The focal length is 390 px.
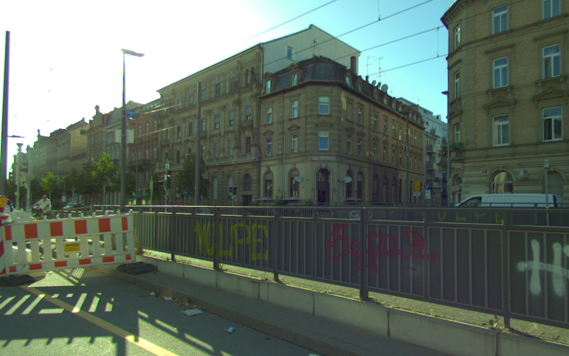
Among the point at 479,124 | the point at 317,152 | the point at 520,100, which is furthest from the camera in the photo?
the point at 317,152

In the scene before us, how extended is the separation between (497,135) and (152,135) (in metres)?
53.1

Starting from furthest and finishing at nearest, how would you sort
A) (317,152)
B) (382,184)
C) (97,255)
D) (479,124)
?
(382,184), (317,152), (479,124), (97,255)

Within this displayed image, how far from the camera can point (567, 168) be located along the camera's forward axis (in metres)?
22.3

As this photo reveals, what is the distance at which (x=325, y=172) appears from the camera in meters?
39.4

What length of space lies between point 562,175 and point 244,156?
30.9 metres

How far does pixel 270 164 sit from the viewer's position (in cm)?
4238

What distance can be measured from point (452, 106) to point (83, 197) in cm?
6932

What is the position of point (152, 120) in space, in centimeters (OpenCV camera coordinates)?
(-2146, -918, 6462)

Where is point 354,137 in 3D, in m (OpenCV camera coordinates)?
(7.54, -4.22, 41.41)

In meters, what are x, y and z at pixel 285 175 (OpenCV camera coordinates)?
(0.16, -0.28, 40.50)

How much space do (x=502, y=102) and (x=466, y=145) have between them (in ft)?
11.5

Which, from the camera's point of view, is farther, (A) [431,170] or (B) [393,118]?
(A) [431,170]

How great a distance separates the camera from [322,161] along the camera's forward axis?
3782 centimetres

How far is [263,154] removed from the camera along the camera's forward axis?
43.4 metres

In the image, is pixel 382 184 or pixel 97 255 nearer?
pixel 97 255

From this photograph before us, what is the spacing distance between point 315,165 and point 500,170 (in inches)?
673

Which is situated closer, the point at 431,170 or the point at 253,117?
the point at 253,117

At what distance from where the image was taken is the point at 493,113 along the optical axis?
25701mm

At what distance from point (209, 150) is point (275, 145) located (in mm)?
13167

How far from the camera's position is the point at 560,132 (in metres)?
26.8

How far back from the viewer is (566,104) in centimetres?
2257

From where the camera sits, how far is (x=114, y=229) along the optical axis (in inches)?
294
